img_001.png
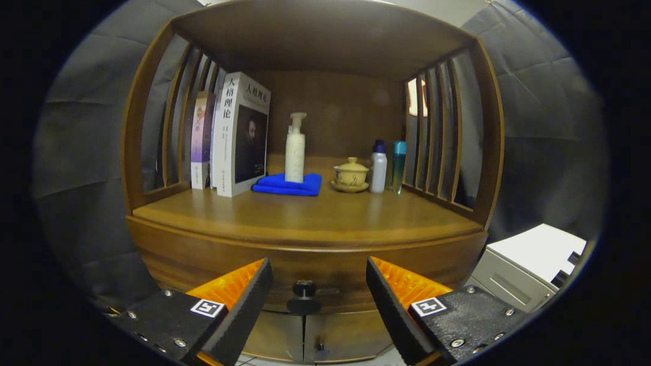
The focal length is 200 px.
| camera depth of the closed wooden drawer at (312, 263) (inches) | 8 |
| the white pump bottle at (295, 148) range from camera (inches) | 17 |
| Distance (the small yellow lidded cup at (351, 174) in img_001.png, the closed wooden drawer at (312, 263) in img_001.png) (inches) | 11 |
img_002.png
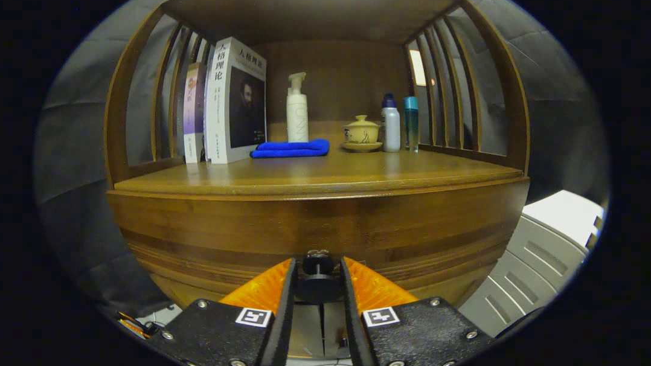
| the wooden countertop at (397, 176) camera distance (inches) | 7 |
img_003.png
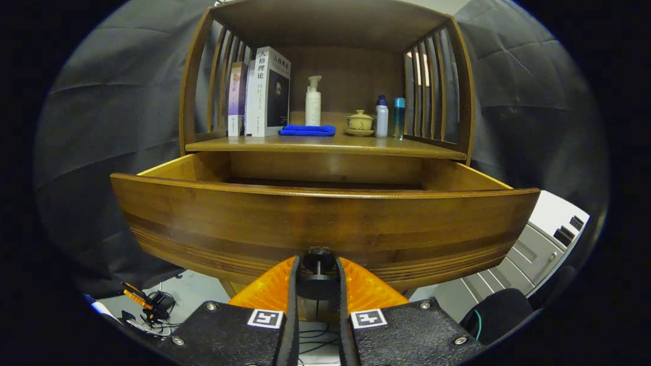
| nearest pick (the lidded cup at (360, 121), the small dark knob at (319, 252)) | small dark knob |
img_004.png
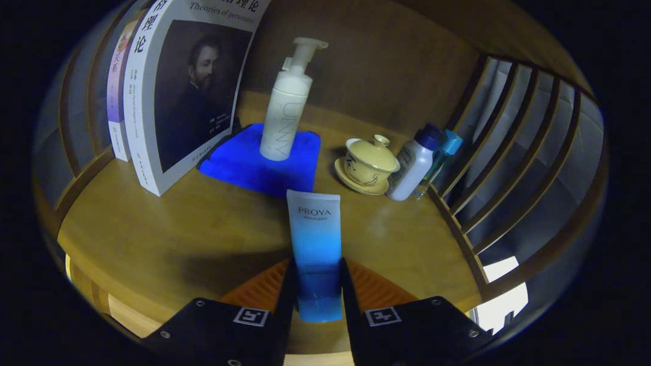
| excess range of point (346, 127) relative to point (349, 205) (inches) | 3 |
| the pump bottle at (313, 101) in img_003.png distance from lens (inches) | 20 |
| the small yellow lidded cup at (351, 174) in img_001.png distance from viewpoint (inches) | 17 |
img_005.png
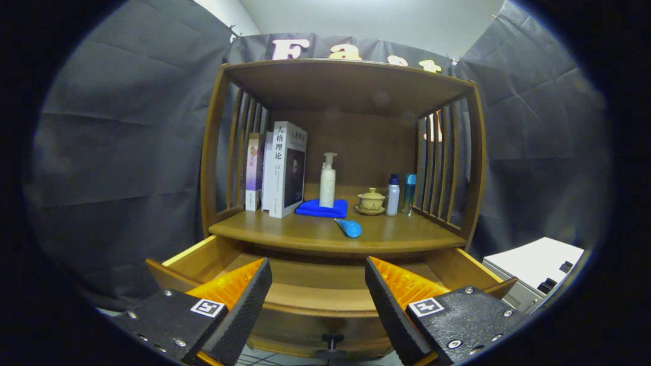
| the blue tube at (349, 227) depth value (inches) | 15 |
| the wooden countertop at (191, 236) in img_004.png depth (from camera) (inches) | 5 |
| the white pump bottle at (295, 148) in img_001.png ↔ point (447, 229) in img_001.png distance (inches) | 13 |
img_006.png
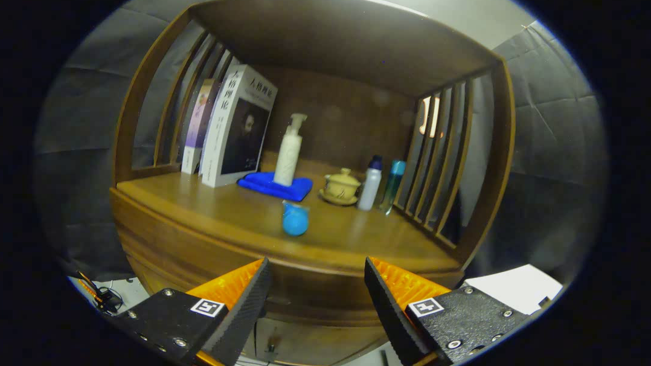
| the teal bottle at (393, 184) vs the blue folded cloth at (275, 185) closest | blue folded cloth |
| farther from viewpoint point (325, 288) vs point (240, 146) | point (240, 146) |
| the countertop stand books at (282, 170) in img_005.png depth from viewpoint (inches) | 18 |
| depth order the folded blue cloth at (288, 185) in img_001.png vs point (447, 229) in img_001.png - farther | folded blue cloth at (288, 185) in img_001.png |
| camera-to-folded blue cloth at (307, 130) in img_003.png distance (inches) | 19 |
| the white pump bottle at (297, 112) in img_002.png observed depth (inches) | 14 |
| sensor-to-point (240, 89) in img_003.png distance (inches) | 16 |
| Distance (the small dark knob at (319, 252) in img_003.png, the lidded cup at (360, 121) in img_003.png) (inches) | 17 |
